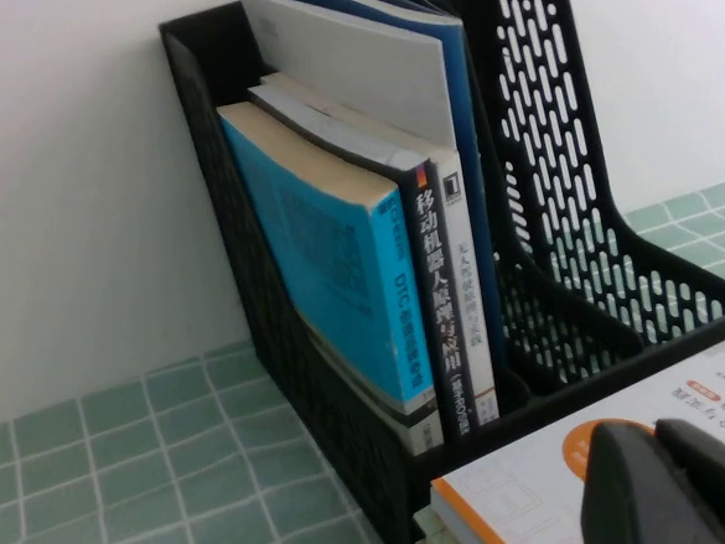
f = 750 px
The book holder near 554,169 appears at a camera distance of 58 cm.
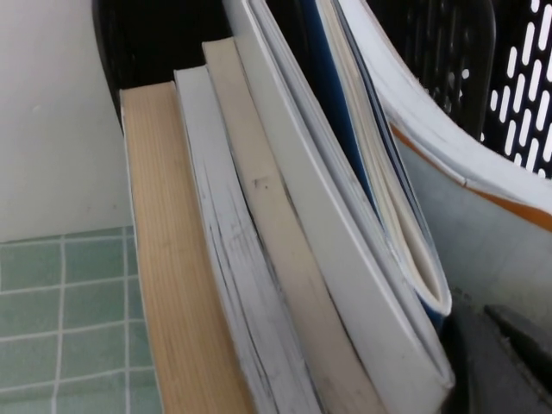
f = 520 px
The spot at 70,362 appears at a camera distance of 40 cm.
